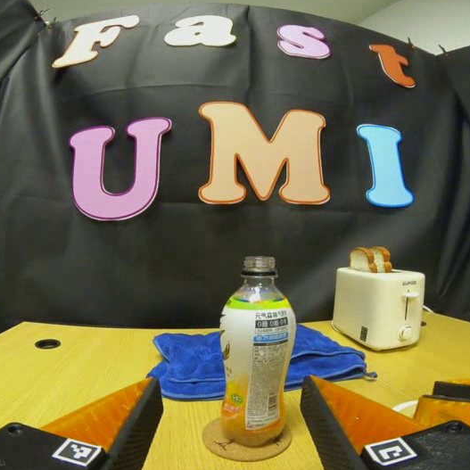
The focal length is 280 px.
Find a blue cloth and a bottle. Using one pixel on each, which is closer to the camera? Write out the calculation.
Blue cloth: at (187, 374), depth ~ 36.1 cm
Bottle: at (259, 322), depth ~ 19.3 cm
Depths: 19.3 < 36.1
Closer to the camera: bottle
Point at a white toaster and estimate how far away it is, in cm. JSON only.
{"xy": [378, 300], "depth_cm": 44.9}
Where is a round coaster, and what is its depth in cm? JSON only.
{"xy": [223, 447], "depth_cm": 20.9}
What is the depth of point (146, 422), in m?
0.108
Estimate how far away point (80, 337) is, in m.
0.530
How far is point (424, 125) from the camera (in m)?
0.716
